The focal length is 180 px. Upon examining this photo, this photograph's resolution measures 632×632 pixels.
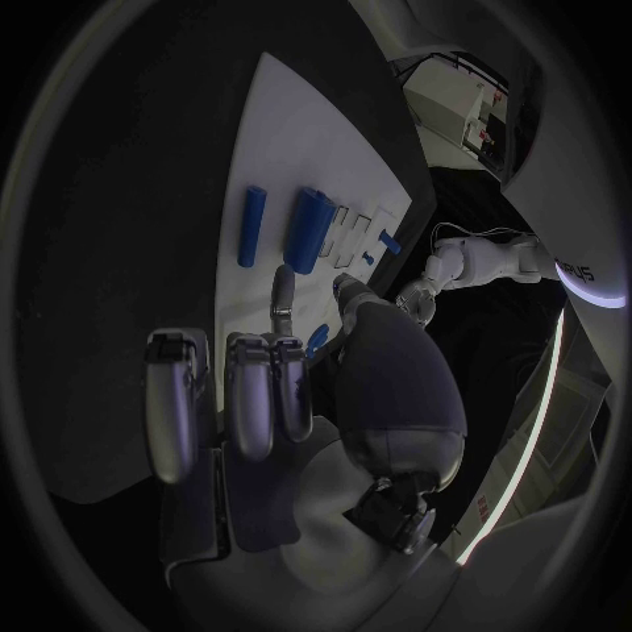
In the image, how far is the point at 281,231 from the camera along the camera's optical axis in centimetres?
15.6

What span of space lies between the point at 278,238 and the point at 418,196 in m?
0.388

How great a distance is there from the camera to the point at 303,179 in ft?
0.445

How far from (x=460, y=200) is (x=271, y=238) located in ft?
4.531

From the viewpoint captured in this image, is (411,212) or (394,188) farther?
(411,212)

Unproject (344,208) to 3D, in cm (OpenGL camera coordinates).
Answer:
(3.6, 9.4, -18.0)

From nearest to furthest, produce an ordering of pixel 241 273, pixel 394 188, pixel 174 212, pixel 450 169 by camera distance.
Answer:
pixel 174 212, pixel 241 273, pixel 394 188, pixel 450 169

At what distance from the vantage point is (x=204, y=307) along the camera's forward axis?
0.150m

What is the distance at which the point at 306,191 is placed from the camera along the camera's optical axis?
0.133 metres

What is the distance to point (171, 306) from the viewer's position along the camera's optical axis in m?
0.121

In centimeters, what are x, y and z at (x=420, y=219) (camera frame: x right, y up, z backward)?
(35.3, 25.1, -47.9)

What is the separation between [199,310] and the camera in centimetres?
14.6

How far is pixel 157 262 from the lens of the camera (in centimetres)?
9.3

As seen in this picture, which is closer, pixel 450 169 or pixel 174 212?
pixel 174 212

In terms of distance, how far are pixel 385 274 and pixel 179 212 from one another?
1.876 ft

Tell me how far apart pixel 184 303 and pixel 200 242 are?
4.8cm

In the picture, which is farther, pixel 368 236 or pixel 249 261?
pixel 368 236

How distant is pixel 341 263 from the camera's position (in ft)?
0.787

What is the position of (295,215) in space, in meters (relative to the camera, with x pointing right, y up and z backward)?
(-0.014, 0.071, -0.147)

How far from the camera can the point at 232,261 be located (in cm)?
13.7

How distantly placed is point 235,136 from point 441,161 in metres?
1.529

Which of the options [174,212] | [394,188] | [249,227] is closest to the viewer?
[174,212]

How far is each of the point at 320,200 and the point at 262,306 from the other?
116mm
